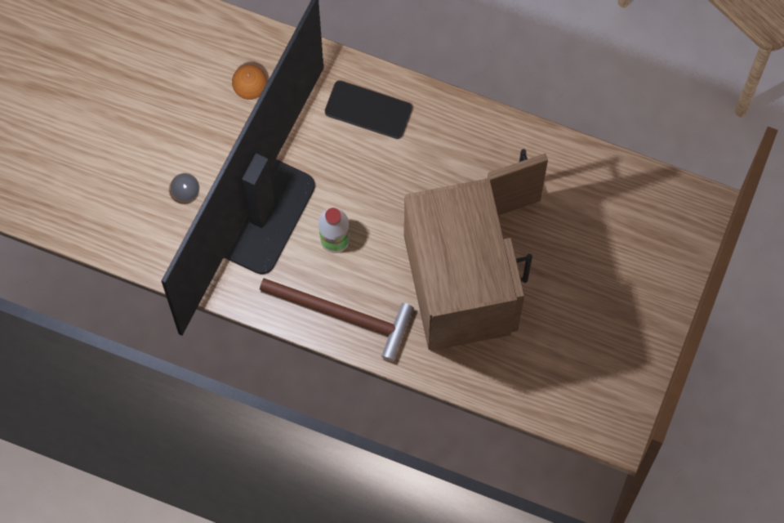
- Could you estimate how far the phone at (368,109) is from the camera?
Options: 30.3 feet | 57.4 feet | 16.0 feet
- 16.0 feet
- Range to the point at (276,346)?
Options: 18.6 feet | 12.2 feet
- 18.6 feet
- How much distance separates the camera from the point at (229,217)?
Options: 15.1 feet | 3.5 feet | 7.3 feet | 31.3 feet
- 15.1 feet
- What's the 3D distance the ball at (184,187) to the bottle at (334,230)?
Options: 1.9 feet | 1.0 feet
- 1.0 feet
